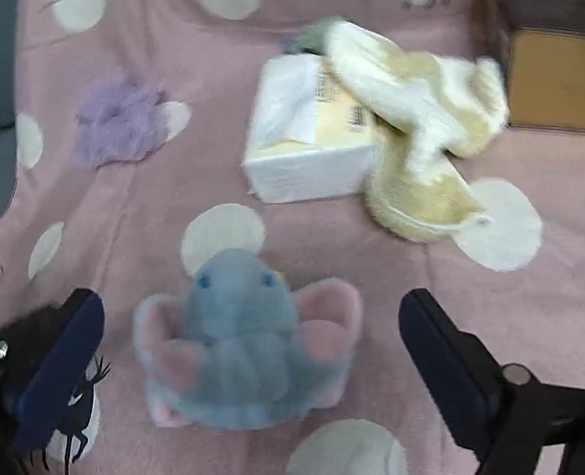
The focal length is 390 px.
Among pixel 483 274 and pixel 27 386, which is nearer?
pixel 27 386

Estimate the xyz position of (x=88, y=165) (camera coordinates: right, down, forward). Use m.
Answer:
(-0.222, -0.075, 0.380)

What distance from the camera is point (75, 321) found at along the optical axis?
8.9cm

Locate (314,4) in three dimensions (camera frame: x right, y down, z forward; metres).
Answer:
(0.028, -0.238, 0.354)

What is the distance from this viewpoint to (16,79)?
14.37 inches

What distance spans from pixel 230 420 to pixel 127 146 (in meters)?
0.282

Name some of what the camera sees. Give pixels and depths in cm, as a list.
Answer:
- pink spotted blanket [381,317]: 23.1 cm
- cream knitted cloth [419,127]: 21.4 cm
- brown box [565,70]: 21.6 cm
- blue elephant plush [241,355]: 19.0 cm
- white tissue pack [305,133]: 25.2 cm

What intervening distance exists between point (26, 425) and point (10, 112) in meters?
0.609

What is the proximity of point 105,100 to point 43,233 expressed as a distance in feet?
0.535

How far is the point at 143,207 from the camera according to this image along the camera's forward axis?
1.093 ft

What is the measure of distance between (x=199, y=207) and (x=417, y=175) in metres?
0.180

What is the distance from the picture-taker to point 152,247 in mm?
306

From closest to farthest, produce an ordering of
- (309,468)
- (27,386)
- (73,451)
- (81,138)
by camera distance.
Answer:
(27,386) < (309,468) < (73,451) < (81,138)

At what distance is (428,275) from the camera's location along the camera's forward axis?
0.776ft

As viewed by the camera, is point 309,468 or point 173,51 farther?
point 173,51

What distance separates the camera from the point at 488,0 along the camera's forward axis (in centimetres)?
28.3

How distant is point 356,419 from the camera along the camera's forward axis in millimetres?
202

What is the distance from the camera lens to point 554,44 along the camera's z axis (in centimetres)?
20.3
